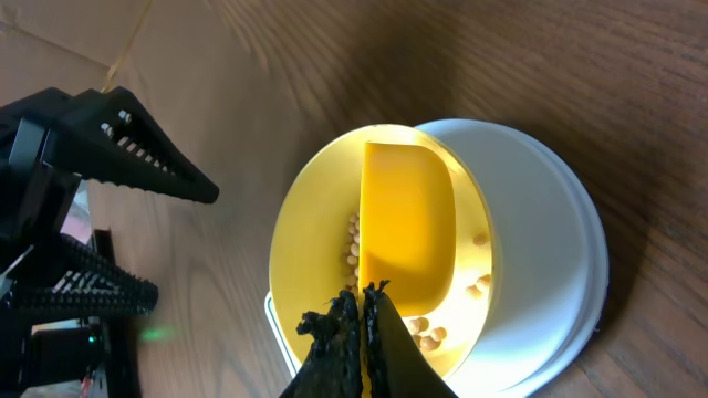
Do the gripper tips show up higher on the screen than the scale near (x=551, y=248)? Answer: No.
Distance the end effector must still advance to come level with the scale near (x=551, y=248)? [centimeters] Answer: 6 cm more.
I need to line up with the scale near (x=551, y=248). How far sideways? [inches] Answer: Maybe 3 in right.
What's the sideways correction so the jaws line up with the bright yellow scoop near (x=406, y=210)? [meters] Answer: 0.02 m right, more or less.
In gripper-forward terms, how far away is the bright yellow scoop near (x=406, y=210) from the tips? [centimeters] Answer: About 3 cm along the axis.
